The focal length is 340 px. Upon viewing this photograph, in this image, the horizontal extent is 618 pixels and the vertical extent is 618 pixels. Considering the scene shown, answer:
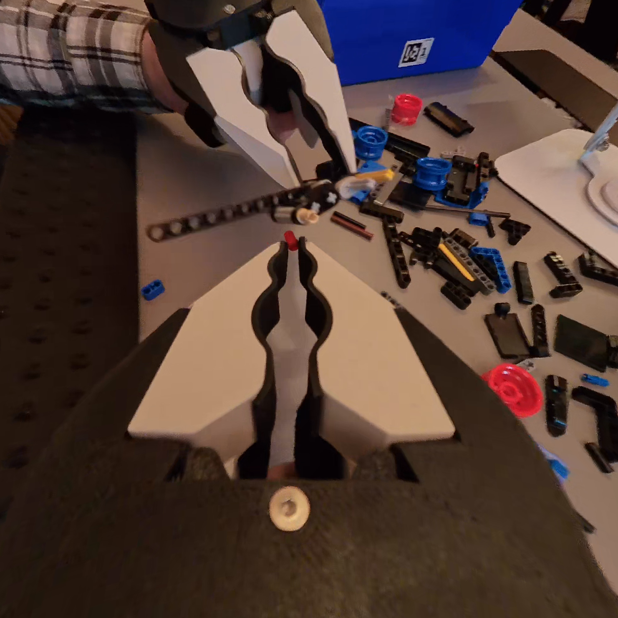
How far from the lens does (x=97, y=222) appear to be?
234mm

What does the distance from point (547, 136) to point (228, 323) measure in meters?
0.458

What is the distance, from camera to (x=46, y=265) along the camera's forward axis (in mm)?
213

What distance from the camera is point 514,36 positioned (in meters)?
0.522

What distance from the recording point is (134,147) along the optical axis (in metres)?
0.297

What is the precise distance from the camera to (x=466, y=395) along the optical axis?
0.246 feet

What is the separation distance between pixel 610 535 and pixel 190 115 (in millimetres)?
331

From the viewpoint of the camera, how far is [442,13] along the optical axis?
35.9cm

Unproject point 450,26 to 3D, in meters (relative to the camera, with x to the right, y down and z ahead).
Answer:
(0.170, -0.344, 0.379)

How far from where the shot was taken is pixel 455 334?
24.8 cm

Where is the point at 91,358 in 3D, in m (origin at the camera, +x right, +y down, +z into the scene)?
(-0.125, 0.026, 0.190)

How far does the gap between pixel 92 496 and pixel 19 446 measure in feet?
0.519

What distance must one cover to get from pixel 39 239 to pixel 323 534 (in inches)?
10.56

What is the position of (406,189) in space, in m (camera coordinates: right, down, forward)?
(0.090, -0.115, 0.309)

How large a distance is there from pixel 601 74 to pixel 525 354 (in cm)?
52.1

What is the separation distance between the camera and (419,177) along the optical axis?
0.307 m

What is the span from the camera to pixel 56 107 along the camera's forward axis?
28.3 centimetres
